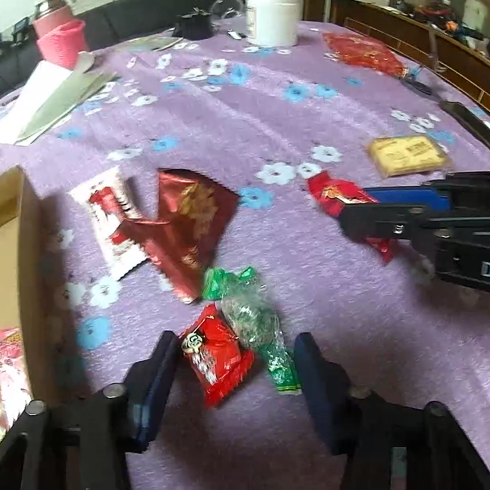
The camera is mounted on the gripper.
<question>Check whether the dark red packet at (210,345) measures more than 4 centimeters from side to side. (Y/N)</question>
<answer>N</answer>
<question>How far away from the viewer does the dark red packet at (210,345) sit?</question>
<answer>approximately 0.112 meters</answer>
